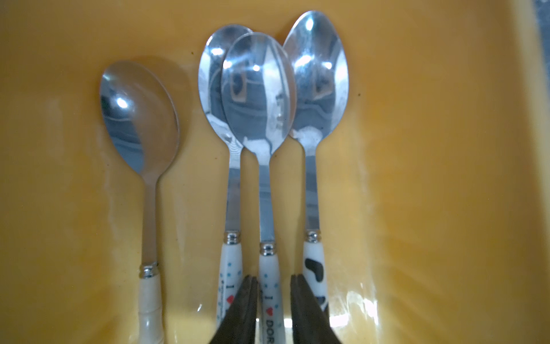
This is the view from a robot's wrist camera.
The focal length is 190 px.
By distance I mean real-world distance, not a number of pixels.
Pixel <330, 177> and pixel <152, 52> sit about 4.2 inches from each other.
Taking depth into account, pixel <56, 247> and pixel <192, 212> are 2.1 inches apart.
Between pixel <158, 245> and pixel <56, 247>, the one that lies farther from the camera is pixel <158, 245>.
